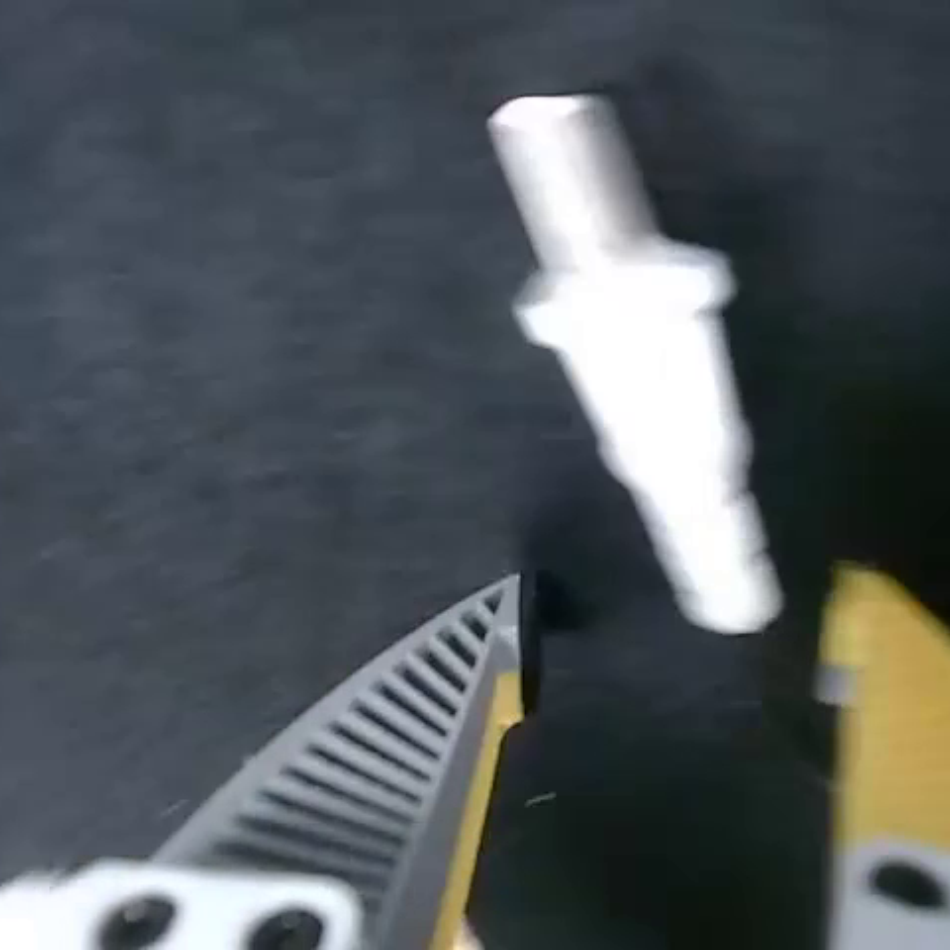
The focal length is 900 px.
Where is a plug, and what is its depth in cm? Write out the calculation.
Location: (634, 357)
Endpoints: (513, 101), (767, 546)
Span in the image = sqrt((767 - 513)^2 + (546 - 101)^2) = 512 px
Actual span: about 6.3 cm
Depth = focal length * actual span / span in the image = 900 * 6.3 / 512 = 11.1 cm
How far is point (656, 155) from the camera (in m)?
0.095
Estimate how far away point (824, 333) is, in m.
0.103
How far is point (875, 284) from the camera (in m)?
0.099
